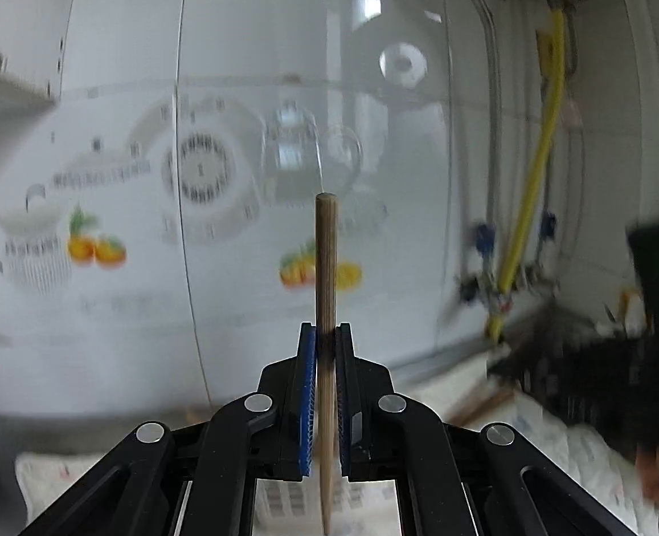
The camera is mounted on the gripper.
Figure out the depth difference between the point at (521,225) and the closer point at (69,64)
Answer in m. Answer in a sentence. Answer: The range offset of the point at (521,225) beyond the point at (69,64) is 0.240 m.
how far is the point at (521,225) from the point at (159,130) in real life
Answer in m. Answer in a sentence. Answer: The distance of the point at (159,130) from the point at (521,225) is about 0.486 m.
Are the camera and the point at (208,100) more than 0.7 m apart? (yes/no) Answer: No
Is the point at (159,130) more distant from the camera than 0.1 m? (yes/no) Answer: Yes
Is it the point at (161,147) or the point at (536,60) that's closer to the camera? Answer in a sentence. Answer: Depth-wise, of the point at (161,147) and the point at (536,60), the nearer is the point at (161,147).
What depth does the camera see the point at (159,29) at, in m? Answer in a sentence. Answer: The point at (159,29) is at a depth of 0.252 m.
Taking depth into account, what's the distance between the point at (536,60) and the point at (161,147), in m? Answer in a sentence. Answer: The vector from the point at (536,60) to the point at (161,147) has a length of 0.585 m.
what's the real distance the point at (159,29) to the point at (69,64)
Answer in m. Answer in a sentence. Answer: The direct distance between the point at (159,29) and the point at (69,64) works out to 0.098 m.
